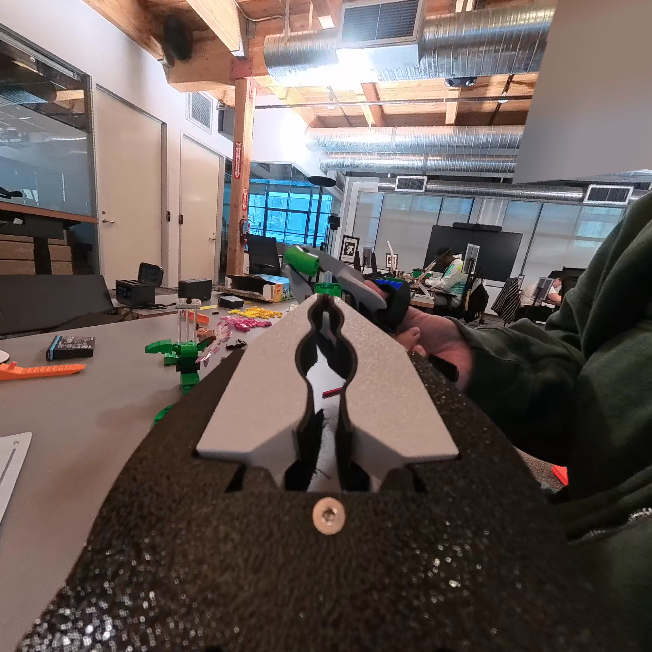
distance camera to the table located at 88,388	27.2 centimetres
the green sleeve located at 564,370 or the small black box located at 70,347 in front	The green sleeve
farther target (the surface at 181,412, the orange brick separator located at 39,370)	The orange brick separator located at 39,370
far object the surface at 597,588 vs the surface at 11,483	The surface at 11,483
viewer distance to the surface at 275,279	95.9 centimetres
